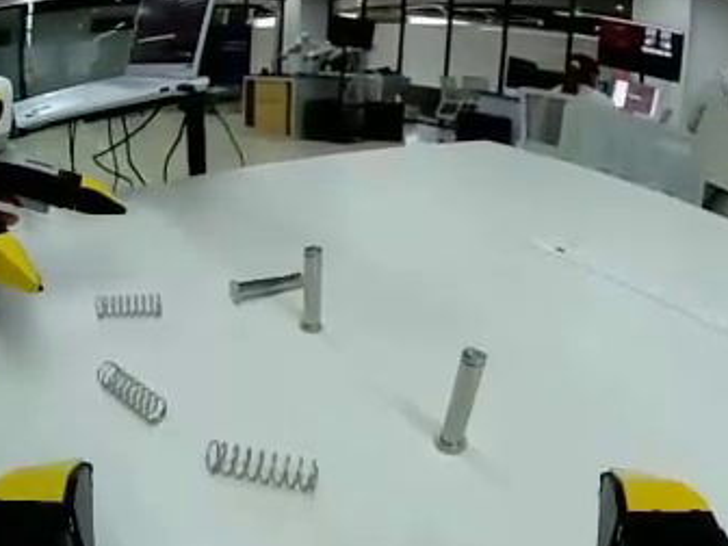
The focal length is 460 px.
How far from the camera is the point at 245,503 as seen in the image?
178mm

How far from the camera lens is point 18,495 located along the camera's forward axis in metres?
0.058

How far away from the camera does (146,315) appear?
308 millimetres

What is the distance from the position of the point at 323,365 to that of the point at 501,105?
4.690 metres

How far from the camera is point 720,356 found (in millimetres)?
299

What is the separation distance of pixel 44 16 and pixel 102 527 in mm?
6616

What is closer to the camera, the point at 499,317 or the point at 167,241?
the point at 499,317

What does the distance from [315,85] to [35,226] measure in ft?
15.425

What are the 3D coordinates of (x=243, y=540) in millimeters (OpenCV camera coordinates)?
(-48, 110, 160)

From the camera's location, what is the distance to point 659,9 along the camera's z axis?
3981mm

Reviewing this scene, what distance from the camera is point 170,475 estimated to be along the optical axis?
7.29 inches

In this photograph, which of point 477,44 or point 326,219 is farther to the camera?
point 477,44

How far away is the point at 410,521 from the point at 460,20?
656.6cm

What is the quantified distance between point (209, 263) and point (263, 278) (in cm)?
5.9

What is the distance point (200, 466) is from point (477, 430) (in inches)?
5.64

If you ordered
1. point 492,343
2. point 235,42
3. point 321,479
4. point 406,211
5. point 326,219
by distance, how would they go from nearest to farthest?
point 321,479 < point 492,343 < point 326,219 < point 406,211 < point 235,42

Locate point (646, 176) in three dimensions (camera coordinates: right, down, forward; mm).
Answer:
(813, -274, 1116)

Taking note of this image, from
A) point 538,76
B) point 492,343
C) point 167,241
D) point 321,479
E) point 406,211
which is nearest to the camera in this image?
point 321,479

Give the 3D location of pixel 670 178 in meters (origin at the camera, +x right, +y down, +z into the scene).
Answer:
(0.878, -0.267, 1.079)

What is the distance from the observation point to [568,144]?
123.4 centimetres

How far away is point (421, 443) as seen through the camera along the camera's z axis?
0.222 m

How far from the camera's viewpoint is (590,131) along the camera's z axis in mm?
1198

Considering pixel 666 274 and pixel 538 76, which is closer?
pixel 666 274
